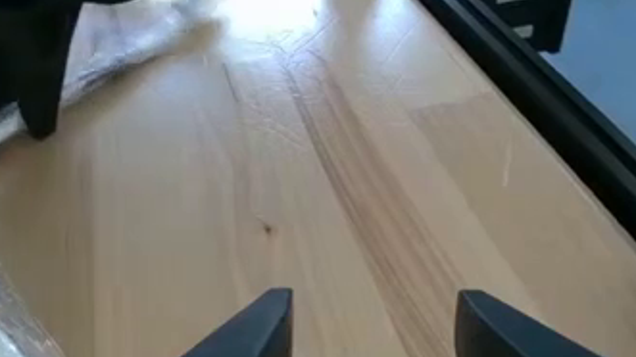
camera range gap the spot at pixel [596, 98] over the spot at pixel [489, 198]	1441 millimeters
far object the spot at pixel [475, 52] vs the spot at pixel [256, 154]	the spot at pixel [475, 52]
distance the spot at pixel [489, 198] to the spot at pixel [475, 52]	119 millimeters
